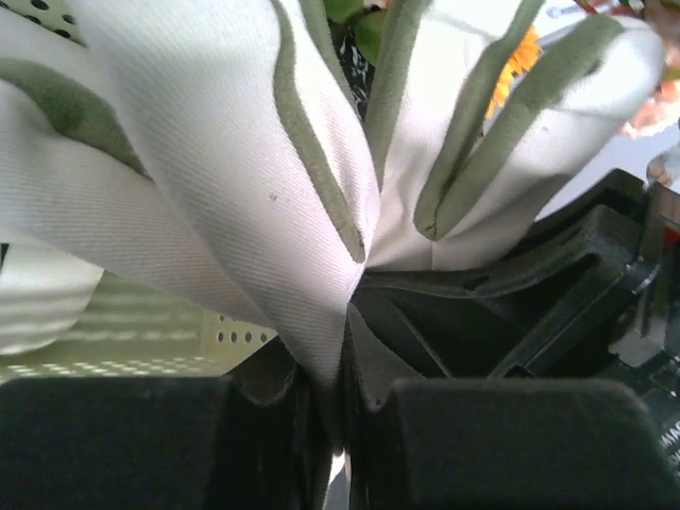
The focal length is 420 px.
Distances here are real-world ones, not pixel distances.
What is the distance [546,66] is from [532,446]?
0.101 metres

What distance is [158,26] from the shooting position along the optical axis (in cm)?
6.5

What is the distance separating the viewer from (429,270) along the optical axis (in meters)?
0.162

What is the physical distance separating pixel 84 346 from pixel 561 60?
0.932 ft

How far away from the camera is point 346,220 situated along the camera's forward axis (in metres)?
0.107

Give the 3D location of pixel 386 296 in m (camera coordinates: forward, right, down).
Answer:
(0.166, 0.022, 0.015)

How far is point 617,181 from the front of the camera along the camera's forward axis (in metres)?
0.126

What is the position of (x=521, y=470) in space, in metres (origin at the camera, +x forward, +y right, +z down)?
(0.030, 0.014, 0.015)

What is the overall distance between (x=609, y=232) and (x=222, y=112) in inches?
3.76

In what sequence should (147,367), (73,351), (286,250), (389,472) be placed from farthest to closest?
(147,367) > (73,351) > (286,250) > (389,472)

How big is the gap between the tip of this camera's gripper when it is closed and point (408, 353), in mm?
44

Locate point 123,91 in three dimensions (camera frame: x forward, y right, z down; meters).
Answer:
(0.066, -0.034, -0.027)

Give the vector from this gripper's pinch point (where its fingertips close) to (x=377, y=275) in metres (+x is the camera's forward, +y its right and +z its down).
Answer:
(0.021, 0.019, -0.012)

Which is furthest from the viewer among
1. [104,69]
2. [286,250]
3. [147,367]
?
[147,367]

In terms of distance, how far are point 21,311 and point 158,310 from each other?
0.256ft

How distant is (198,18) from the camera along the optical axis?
68mm

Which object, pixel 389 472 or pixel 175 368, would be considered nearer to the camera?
pixel 389 472

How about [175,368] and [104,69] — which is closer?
[104,69]

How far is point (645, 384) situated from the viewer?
0.310ft

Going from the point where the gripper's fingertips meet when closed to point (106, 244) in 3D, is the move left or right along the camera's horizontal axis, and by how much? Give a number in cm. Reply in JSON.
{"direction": "left", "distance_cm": 5.5}

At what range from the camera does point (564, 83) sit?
0.098 metres

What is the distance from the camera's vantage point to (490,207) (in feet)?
0.427

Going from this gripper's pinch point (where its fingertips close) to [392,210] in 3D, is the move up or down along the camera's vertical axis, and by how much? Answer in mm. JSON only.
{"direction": "up", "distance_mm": 36}

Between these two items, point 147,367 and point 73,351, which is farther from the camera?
point 147,367

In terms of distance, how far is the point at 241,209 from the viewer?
3.26 inches

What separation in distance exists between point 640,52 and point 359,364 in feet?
0.312

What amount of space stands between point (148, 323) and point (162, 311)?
0.012 meters
